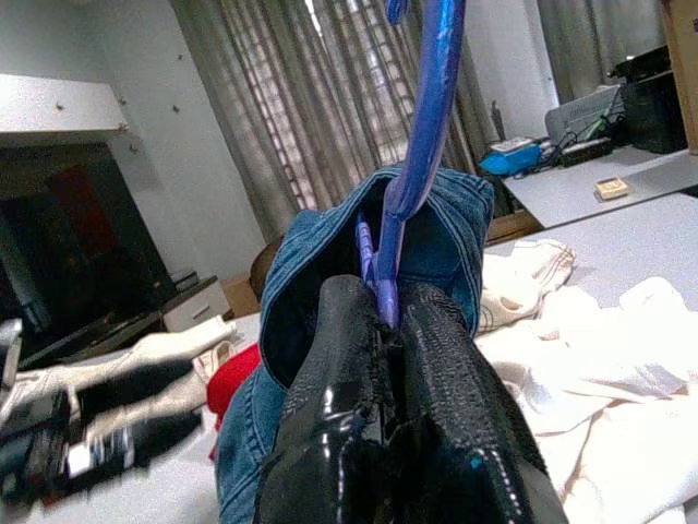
Which is closer to the camera if you compare pixel (x=611, y=331) and pixel (x=436, y=109)? -> Pixel (x=436, y=109).
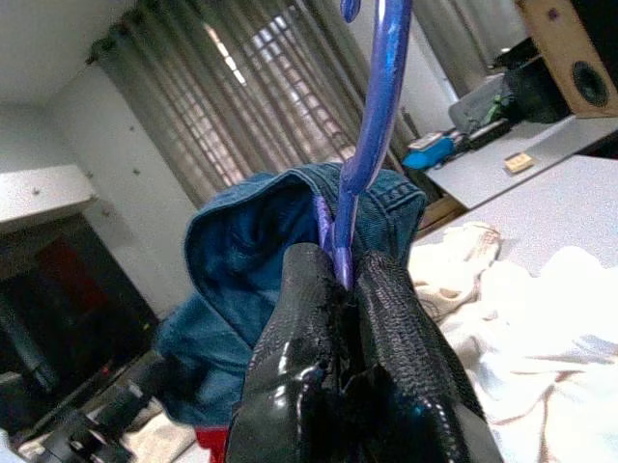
Which is closer to the camera if you compare pixel (x=570, y=427) and pixel (x=286, y=291)? -> Pixel (x=286, y=291).
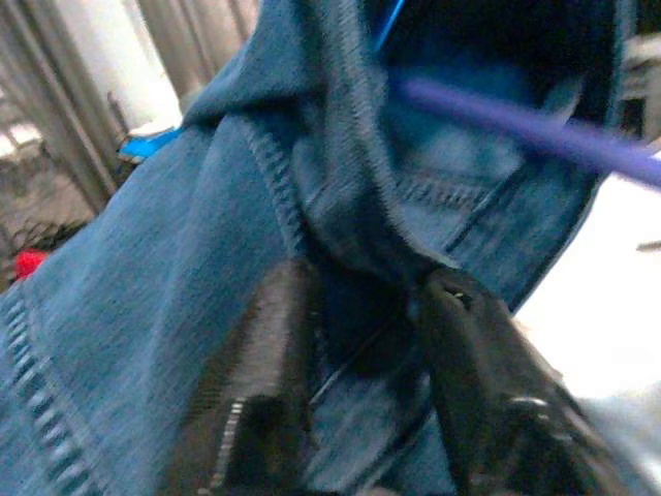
Which is closer to the camera if you compare pixel (x=162, y=341) and pixel (x=490, y=221)? -> Pixel (x=162, y=341).
